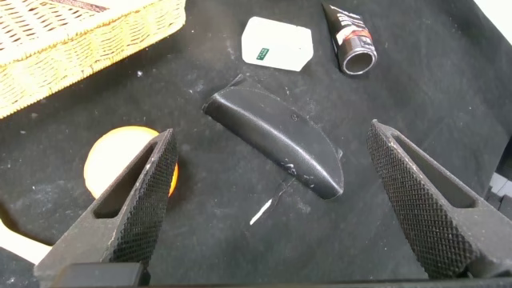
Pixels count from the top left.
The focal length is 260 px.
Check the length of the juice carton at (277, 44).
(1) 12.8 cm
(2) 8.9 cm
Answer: 2
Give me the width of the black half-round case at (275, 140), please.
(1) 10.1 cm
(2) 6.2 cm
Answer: 2
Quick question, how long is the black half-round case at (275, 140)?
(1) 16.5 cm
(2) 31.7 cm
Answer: 1
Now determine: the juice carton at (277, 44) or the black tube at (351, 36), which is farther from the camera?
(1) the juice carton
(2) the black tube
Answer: 2
